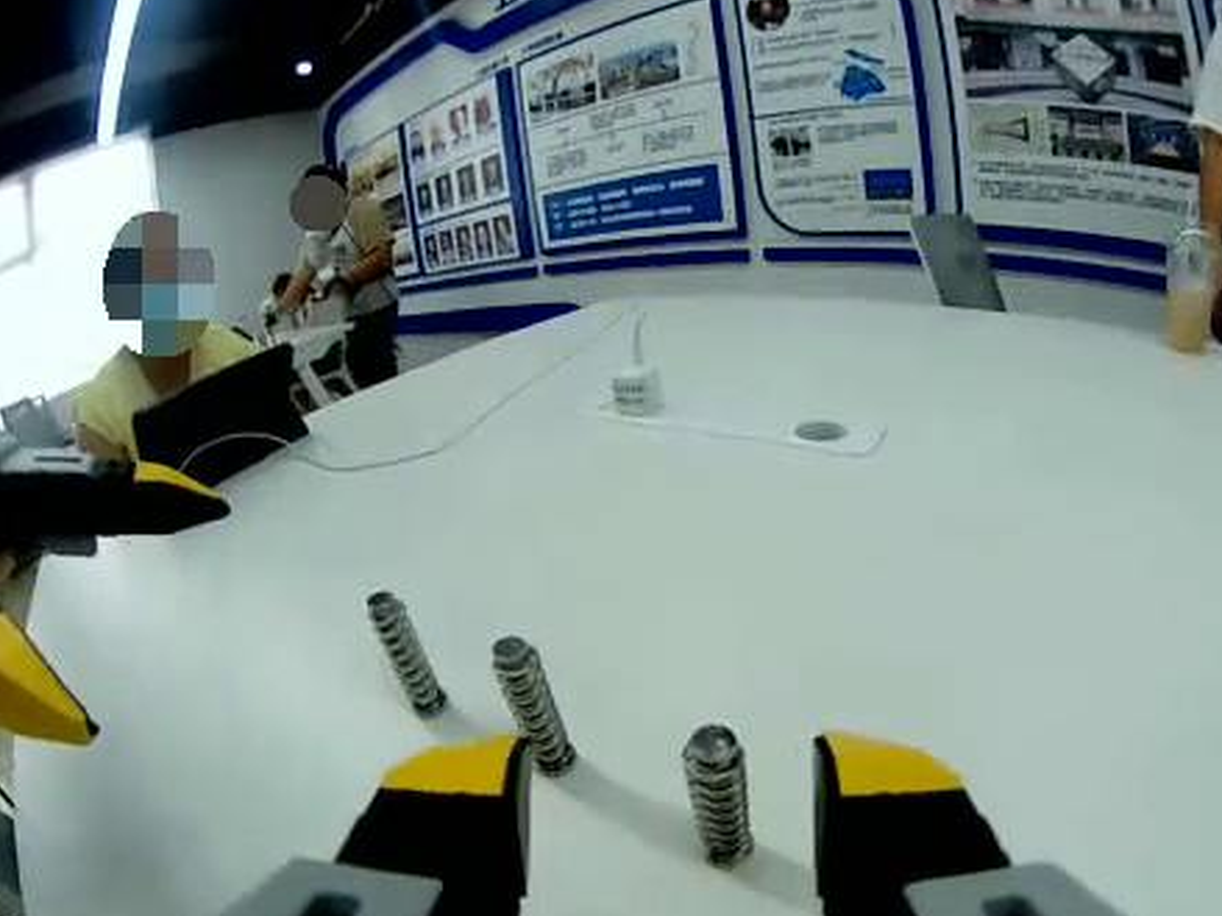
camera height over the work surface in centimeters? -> 17.3 cm
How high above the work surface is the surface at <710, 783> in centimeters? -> 4.5 cm
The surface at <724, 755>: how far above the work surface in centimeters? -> 5.5 cm
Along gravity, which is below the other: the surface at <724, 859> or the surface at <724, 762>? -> the surface at <724, 859>
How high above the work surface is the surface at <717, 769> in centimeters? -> 5.1 cm
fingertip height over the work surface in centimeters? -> 6.5 cm
